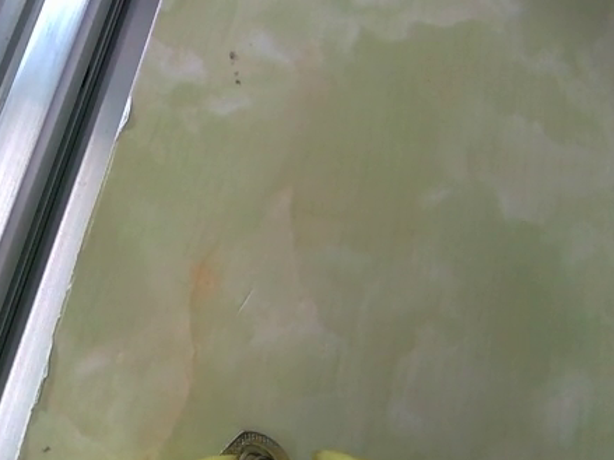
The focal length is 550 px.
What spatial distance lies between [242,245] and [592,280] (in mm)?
84

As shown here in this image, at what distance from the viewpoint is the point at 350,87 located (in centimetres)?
13.0

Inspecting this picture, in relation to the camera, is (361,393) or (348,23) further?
(348,23)

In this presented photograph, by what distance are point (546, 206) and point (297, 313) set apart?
0.068 metres

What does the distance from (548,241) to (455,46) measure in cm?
5.3

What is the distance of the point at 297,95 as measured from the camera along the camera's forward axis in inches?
4.94

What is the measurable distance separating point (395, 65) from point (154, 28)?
57mm

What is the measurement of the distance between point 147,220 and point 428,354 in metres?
0.065

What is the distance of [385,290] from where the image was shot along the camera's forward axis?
0.388 ft

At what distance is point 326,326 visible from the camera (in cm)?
11.3

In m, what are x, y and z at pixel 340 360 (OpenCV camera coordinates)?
(0.007, 0.027, 0.112)

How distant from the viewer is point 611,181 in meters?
0.143

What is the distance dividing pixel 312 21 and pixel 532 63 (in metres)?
0.058

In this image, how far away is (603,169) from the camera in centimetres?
14.3

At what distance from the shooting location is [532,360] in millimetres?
123

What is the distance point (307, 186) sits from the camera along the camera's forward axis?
0.394 ft

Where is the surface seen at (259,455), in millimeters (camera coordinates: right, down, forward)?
(-9, 43, 101)

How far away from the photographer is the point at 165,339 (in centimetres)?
10.3

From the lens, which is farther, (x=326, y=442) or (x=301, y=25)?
(x=301, y=25)

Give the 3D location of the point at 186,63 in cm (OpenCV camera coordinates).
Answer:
(-2.7, -3.6, 12.0)

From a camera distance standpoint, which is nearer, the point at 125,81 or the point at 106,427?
the point at 106,427
